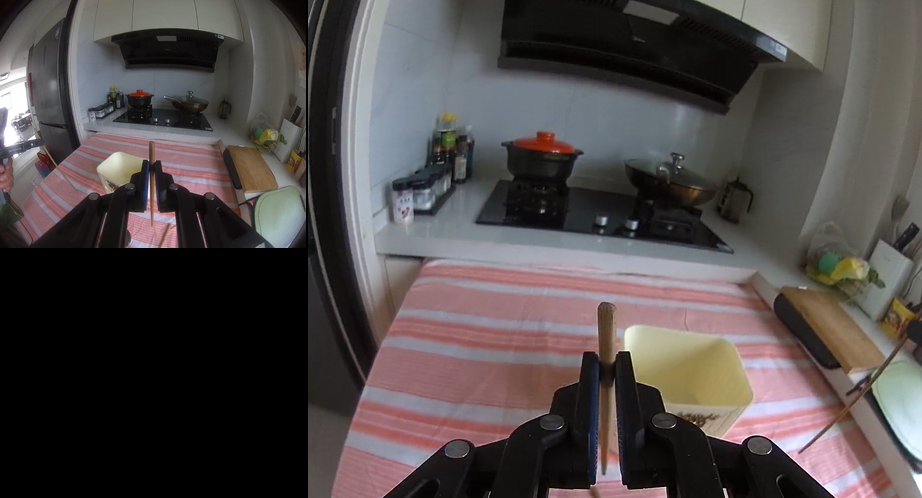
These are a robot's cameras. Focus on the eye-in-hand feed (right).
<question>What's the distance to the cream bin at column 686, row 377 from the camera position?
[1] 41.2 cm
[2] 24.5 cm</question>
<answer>1</answer>
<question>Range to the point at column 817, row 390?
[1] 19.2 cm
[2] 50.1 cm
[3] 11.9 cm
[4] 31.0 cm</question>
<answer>2</answer>
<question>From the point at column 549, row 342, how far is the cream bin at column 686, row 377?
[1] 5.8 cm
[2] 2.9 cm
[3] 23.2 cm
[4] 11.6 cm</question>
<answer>3</answer>
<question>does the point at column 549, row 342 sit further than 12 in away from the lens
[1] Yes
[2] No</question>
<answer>1</answer>
